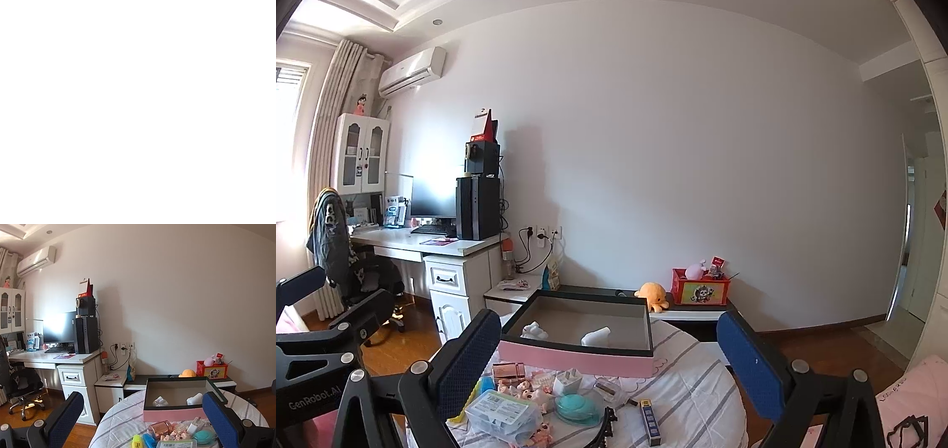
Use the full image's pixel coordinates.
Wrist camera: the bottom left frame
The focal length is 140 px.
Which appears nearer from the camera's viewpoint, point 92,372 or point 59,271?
point 92,372

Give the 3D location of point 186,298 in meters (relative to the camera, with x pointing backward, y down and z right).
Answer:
(-1.541, -0.444, 0.557)

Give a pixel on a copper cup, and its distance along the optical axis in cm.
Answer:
(160, 428), 30.8 cm

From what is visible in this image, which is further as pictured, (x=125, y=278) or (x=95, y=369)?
(x=125, y=278)

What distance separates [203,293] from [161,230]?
3.314 ft

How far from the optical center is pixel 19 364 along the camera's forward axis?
4.315 feet

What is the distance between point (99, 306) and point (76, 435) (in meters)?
1.448

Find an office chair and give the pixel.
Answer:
(20,382)

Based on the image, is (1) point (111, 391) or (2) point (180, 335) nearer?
(1) point (111, 391)

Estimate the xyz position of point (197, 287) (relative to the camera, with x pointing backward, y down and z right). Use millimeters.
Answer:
(-1519, -586, 685)

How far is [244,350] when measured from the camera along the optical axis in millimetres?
1486

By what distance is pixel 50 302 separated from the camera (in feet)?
5.706

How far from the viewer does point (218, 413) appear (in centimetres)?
7.4

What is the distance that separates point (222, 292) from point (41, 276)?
2.591 metres

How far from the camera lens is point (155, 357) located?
5.310 feet

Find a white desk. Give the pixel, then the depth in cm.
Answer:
[52,359], 122.9 cm

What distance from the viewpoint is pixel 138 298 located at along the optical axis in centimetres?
160.0

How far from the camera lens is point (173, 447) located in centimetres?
22.3

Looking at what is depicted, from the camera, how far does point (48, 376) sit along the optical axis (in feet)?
6.189

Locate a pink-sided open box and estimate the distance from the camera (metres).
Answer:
(175, 398), 0.514 metres

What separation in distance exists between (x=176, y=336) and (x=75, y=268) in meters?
1.590
